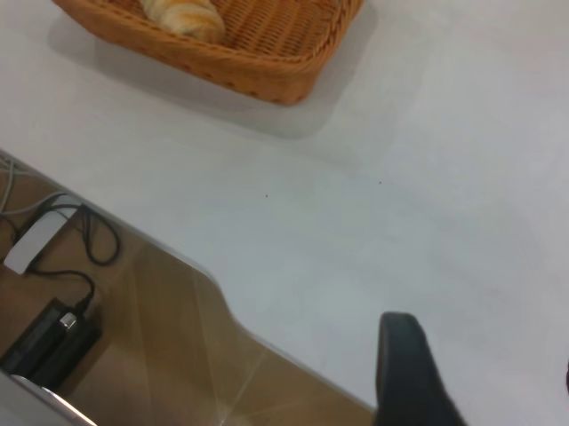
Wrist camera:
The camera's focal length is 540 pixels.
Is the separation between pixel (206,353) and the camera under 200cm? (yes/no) yes
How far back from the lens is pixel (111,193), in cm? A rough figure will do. 47cm
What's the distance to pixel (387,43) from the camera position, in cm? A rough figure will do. 55cm
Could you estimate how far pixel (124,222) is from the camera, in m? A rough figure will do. 0.46m
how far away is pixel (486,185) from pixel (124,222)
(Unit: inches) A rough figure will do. 13in
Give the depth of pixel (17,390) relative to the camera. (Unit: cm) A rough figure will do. 71cm
